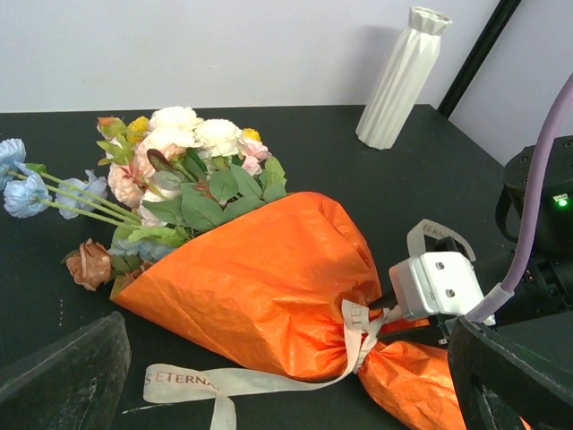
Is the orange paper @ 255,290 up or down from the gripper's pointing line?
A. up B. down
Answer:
B
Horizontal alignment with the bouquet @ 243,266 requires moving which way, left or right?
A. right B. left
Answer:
B
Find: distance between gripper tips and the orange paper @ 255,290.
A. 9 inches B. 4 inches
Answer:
A
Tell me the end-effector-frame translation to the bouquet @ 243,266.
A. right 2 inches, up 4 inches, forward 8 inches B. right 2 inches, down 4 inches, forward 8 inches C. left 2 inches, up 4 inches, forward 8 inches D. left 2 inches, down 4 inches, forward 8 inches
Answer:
D
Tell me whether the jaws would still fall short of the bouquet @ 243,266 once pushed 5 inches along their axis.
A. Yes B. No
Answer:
A
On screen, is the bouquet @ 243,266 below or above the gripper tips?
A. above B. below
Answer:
A
